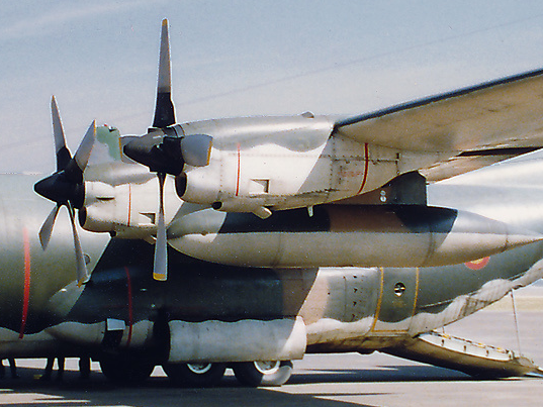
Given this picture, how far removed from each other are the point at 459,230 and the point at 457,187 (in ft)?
15.0

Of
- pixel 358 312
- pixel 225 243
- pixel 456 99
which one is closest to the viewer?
pixel 456 99

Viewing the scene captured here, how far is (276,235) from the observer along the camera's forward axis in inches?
646

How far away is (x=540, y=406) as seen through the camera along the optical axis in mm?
17166

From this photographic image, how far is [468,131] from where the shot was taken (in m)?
15.4

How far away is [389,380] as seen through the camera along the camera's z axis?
2345 cm

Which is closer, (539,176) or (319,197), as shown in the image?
(319,197)

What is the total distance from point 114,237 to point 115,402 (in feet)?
10.0

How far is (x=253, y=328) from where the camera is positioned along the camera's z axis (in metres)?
19.1

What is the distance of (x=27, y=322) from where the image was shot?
711 inches

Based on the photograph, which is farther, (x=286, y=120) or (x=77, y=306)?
(x=77, y=306)

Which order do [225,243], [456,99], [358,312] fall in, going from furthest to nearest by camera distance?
[358,312] → [225,243] → [456,99]

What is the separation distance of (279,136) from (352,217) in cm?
235

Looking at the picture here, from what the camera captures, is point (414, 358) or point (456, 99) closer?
point (456, 99)

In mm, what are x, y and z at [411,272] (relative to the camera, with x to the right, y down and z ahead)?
(2734, 1361, 20762)

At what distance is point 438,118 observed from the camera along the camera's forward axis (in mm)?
14539

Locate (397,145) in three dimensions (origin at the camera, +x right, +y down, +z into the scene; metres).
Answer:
(1.86, -0.85, 15.63)

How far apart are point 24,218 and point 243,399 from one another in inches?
197

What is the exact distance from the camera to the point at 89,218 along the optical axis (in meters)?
16.1

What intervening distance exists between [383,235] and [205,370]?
5.40 metres

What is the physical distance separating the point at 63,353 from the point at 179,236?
4.02 meters

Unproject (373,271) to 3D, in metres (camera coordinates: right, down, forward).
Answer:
(1.98, 1.33, 20.51)

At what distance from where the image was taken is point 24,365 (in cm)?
2648
